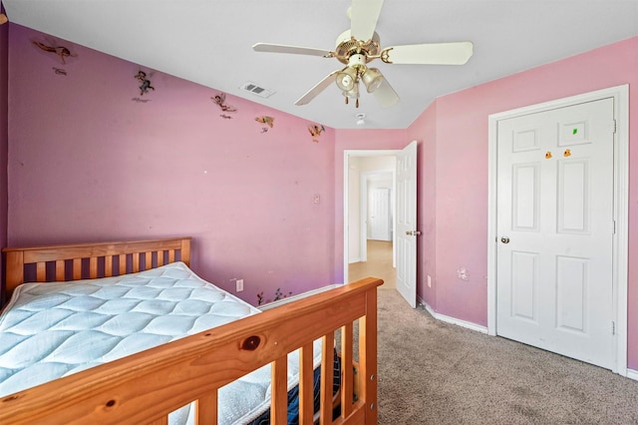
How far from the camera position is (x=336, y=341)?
2162mm

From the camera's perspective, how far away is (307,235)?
11.1 ft

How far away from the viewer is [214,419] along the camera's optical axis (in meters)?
0.61

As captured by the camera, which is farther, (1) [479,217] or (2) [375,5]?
(1) [479,217]

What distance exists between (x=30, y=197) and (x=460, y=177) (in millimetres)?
3335

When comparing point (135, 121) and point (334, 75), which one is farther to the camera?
point (135, 121)

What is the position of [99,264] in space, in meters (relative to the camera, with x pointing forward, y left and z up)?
(1.91, 1.59, -0.38)

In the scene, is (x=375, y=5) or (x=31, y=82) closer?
(x=375, y=5)

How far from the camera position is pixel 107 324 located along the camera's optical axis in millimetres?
1175

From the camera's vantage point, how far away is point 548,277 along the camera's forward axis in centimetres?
208

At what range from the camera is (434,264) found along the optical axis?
281 cm

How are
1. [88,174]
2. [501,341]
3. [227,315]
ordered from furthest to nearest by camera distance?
1. [501,341]
2. [88,174]
3. [227,315]

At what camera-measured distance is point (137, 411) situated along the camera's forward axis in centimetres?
49

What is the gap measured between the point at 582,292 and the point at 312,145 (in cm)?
290

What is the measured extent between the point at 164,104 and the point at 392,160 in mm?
4617

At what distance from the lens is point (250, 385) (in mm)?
829

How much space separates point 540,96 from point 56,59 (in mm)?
3528

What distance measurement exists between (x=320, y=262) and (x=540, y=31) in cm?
293

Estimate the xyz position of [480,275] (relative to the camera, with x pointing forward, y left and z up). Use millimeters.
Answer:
(2416, -1486, -581)

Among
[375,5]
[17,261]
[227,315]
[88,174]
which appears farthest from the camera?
[88,174]

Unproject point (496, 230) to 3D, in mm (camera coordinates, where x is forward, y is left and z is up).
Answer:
(2322, -1569, -163)

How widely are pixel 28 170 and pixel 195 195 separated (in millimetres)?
1043

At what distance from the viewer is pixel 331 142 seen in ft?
11.9
